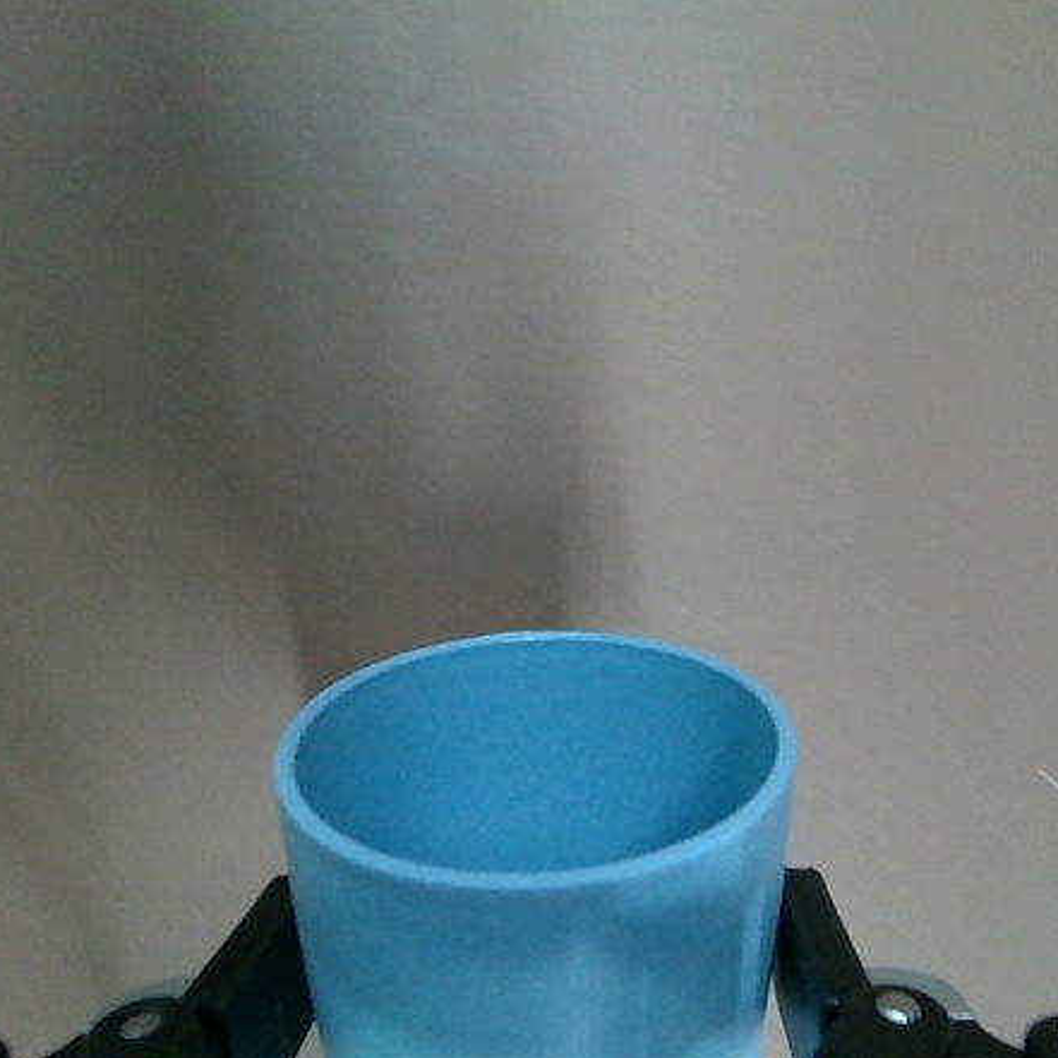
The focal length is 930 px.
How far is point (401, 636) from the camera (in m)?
0.238
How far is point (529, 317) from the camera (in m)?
0.241
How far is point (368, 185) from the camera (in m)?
0.234
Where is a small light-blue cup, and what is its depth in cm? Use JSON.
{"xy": [538, 819], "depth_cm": 17.8}
